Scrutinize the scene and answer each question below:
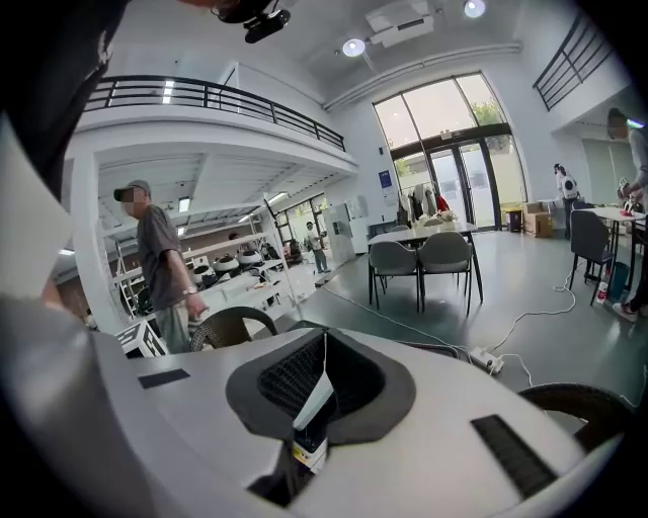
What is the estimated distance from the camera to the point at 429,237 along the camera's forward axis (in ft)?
3.619

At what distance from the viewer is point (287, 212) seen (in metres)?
5.878

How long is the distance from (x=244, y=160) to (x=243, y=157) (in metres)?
0.119

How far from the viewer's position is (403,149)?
3.591 m

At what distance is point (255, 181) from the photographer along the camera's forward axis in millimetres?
3582

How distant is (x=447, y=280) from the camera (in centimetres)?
172.6

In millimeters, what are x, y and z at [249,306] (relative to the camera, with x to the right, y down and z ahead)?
(-970, 654, 1751)

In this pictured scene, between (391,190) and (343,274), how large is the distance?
110.15 inches

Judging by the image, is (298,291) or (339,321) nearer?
(339,321)

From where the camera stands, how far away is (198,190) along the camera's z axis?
7.972 feet

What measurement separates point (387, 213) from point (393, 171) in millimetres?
1241

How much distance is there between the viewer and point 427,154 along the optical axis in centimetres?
328.1

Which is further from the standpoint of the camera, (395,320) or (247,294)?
(247,294)

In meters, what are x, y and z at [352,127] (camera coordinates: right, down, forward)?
(0.844, -4.064, 4.042)

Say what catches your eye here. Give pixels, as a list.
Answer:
- small white tag (311,400)

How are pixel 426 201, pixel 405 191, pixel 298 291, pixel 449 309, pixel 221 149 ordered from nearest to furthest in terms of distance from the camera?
pixel 449 309
pixel 221 149
pixel 298 291
pixel 426 201
pixel 405 191

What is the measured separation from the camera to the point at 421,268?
4.450 feet

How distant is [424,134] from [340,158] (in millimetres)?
2533
